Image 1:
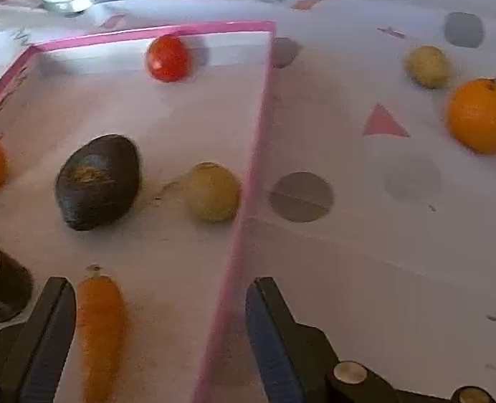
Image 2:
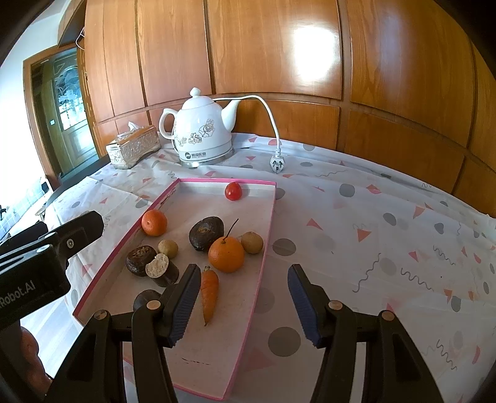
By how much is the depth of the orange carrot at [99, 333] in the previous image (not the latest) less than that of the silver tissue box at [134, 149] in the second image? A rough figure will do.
36 cm
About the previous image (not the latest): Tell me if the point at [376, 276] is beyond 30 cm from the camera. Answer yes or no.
no
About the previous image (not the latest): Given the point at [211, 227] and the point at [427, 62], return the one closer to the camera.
the point at [211, 227]
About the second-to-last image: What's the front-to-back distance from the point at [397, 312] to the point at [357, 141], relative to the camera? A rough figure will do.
roughly 6 cm
